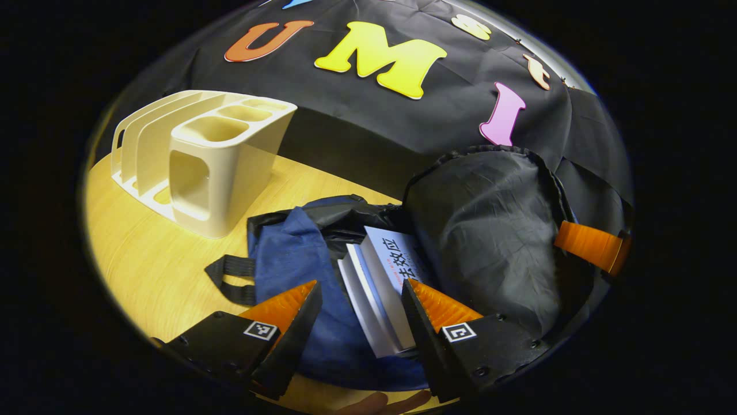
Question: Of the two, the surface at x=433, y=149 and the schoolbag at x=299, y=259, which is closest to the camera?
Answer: The schoolbag at x=299, y=259.

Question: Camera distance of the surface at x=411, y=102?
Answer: Approximately 0.433 m.

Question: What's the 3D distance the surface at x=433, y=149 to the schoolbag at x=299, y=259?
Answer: Approximately 0.500 m.

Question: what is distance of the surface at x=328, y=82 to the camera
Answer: Approximately 0.393 m.

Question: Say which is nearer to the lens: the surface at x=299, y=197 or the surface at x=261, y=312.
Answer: The surface at x=261, y=312.

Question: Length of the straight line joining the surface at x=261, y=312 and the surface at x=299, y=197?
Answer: Approximately 0.312 m.

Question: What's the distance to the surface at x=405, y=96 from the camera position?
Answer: Approximately 0.424 m.

